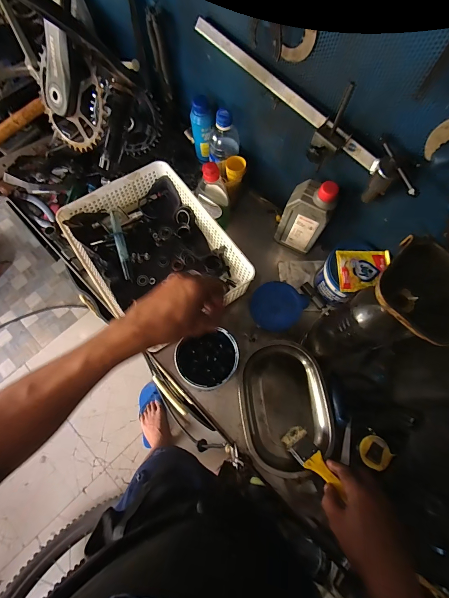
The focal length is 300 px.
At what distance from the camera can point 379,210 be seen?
0.507 metres

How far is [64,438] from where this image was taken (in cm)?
126.2

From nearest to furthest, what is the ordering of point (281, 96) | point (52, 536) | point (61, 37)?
point (61, 37) → point (281, 96) → point (52, 536)

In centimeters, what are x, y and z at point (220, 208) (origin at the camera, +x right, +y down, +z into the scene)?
(-0.7, -18.1, 60.9)

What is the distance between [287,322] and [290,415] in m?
0.173

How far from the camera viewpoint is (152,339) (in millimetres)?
352

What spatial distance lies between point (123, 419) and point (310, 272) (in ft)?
3.529

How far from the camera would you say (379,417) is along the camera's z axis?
1.845 feet

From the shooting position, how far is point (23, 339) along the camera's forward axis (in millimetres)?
1415

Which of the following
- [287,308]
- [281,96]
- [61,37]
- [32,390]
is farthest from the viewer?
[287,308]

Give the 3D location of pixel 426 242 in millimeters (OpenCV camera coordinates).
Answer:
(206, -57, 309)

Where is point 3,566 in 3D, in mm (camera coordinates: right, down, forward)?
(-794, 964, 1090)

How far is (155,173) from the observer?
641mm

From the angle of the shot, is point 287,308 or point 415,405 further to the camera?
point 287,308

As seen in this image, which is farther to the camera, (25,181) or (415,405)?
(25,181)

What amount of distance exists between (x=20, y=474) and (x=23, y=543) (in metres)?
0.237

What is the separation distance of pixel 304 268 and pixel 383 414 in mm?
315

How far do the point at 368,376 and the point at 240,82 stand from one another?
1.913 ft

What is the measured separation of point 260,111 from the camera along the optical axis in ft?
1.759

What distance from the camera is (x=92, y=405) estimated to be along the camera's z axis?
130.5 cm

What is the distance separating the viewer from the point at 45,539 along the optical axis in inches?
44.87

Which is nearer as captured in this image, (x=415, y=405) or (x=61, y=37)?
(x=61, y=37)
